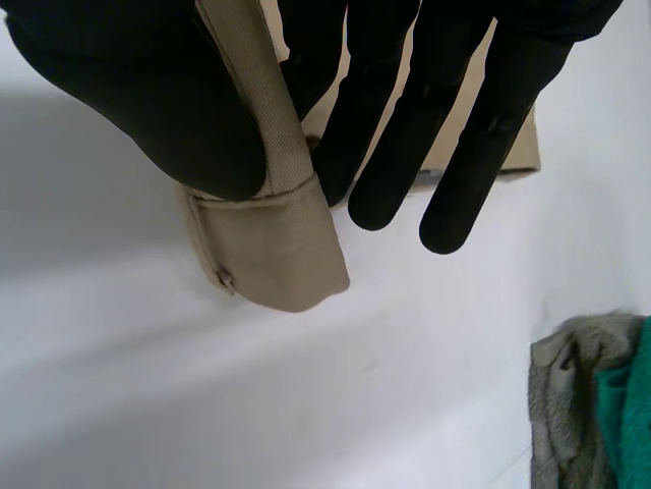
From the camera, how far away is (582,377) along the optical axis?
33.5cm

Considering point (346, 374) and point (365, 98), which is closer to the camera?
point (365, 98)

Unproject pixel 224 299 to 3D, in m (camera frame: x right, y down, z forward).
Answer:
(-0.051, 0.030, 0.210)

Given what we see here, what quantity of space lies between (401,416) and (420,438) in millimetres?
27

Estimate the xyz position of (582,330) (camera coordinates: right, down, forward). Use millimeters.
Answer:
(236, 81, 360)

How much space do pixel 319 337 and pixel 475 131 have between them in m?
0.16

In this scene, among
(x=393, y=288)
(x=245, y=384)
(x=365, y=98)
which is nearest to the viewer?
(x=365, y=98)

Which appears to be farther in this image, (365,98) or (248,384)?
(248,384)

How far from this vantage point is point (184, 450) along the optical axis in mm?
197

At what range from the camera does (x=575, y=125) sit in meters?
0.42

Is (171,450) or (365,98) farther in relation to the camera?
(171,450)

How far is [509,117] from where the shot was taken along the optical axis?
0.12m

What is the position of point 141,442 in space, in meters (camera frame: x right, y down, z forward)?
(-0.085, 0.095, 0.187)

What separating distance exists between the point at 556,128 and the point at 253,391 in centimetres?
37.6

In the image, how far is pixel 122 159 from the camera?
186 millimetres

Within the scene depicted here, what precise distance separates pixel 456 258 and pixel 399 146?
19.9 centimetres

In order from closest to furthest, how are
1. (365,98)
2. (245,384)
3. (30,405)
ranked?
(365,98)
(30,405)
(245,384)

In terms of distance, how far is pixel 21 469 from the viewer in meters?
0.16

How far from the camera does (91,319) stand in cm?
17.7

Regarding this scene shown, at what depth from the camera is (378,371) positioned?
0.26 m

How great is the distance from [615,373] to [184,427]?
324mm

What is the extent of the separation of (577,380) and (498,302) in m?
0.09

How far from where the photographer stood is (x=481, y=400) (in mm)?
318
